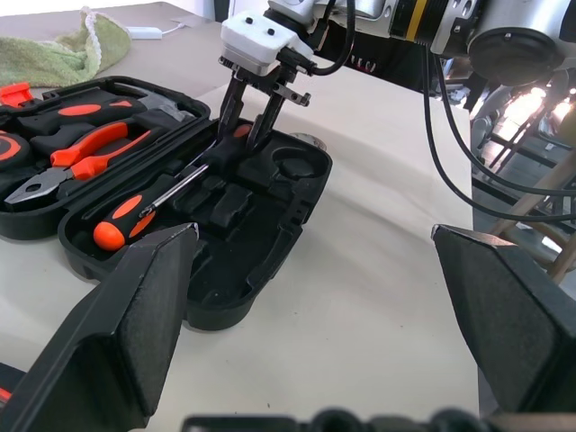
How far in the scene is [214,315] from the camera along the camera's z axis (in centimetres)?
19.8

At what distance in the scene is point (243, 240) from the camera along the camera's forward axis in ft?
0.829

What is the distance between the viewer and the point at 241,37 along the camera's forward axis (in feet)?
0.762

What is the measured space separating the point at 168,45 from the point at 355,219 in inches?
17.05

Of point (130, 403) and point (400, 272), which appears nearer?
point (130, 403)

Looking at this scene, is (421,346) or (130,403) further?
(421,346)

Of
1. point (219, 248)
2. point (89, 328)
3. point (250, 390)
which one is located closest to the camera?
point (89, 328)

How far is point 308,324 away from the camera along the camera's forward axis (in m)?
0.225

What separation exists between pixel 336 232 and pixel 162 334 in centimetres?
23.6

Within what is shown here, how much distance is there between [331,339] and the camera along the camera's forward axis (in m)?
0.220

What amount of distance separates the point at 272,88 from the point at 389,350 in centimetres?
20.6

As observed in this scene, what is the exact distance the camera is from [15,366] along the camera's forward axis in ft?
0.554

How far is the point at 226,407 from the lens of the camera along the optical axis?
0.579 ft

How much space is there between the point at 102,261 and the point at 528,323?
213mm

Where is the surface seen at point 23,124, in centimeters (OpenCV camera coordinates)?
(-20.5, -7.3, 27.5)

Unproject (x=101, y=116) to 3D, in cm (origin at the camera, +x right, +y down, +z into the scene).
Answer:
(-16.2, -8.9, 30.9)

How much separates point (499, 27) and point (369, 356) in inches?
9.31

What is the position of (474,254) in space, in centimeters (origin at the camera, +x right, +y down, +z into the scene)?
(4.4, 0.8, 8.3)

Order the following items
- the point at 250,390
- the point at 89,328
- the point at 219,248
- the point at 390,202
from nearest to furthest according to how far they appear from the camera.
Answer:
the point at 89,328
the point at 250,390
the point at 219,248
the point at 390,202

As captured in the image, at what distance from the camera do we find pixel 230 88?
0.291 meters

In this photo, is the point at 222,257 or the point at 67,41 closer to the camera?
the point at 222,257

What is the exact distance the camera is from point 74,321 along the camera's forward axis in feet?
0.199

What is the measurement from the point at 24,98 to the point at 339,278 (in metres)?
0.326
